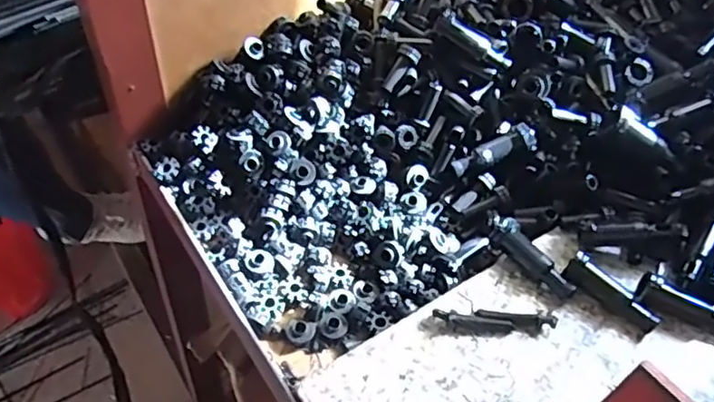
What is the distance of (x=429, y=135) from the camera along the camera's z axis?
0.51 meters

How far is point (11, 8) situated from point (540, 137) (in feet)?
1.43

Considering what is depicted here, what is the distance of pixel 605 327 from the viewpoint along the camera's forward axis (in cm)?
42.7

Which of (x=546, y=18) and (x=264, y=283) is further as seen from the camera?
(x=546, y=18)

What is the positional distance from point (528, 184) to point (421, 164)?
84 mm

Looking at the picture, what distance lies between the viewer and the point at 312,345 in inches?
16.60

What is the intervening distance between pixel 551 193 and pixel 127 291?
1077 millimetres

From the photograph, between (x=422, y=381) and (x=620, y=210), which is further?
(x=620, y=210)

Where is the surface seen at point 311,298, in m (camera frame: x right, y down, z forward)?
(-0.031, 0.066, 0.433)

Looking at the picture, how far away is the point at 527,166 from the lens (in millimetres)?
491

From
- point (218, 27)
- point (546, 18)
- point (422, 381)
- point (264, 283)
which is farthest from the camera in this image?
point (546, 18)

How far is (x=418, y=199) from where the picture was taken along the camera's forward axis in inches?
19.14

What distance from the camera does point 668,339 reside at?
427 mm

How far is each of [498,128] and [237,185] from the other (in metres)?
0.21

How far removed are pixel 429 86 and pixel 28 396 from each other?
1.06 m

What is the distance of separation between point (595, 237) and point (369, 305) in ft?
0.56

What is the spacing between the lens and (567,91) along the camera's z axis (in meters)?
0.50

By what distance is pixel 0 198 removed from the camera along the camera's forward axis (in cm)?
86.7

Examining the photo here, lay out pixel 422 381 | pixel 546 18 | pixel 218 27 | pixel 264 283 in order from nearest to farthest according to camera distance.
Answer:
pixel 422 381, pixel 264 283, pixel 218 27, pixel 546 18

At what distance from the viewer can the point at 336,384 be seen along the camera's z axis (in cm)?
38.4

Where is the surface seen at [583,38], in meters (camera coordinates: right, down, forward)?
(0.181, -0.130, 0.507)

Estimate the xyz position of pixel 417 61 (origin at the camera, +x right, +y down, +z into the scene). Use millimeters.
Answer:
(48, -111, 503)
